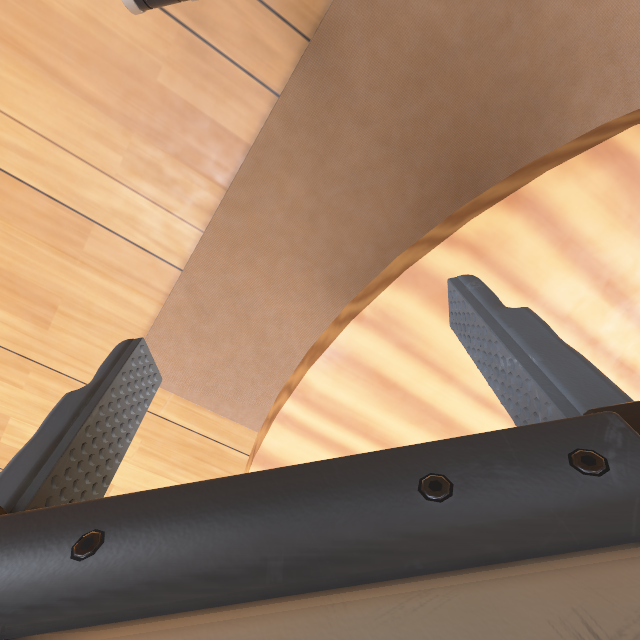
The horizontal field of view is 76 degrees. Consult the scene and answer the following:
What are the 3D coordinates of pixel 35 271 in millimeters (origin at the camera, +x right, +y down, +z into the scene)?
(-788, -134, 1139)

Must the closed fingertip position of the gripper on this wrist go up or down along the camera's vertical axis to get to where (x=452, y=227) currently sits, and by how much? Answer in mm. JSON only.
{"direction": "up", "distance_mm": 82}

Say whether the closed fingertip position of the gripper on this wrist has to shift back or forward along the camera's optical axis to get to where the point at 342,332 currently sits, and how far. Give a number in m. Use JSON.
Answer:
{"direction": "forward", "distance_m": 0.223}

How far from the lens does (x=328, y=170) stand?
1.035 metres

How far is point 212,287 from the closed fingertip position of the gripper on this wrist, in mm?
1064

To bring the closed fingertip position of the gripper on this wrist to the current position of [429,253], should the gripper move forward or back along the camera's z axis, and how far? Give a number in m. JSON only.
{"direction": "forward", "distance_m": 0.191}

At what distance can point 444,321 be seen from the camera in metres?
0.369

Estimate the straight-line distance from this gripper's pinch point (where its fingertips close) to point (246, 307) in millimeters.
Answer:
1071

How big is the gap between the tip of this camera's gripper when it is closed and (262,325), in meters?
1.092

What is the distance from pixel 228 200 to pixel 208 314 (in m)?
0.340

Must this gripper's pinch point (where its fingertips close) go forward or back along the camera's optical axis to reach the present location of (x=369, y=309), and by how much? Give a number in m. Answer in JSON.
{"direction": "forward", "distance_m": 0.213}

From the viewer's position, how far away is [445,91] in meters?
0.964

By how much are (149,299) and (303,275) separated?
453mm

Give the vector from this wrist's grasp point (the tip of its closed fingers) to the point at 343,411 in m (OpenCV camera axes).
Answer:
(0.032, 0.088, 0.260)

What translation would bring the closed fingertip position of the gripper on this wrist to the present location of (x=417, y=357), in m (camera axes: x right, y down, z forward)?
(0.100, 0.031, 0.234)

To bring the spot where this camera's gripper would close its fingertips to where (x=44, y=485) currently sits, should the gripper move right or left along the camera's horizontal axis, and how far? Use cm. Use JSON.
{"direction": "left", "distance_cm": 5.4}

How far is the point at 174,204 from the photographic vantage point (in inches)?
42.14

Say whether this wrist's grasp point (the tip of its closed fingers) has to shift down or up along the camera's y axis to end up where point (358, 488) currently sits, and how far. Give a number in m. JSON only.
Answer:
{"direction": "down", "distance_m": 0.020}

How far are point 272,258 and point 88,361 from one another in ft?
2.220

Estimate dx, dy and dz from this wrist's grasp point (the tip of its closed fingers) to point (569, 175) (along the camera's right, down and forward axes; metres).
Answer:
(0.200, -0.115, 0.164)
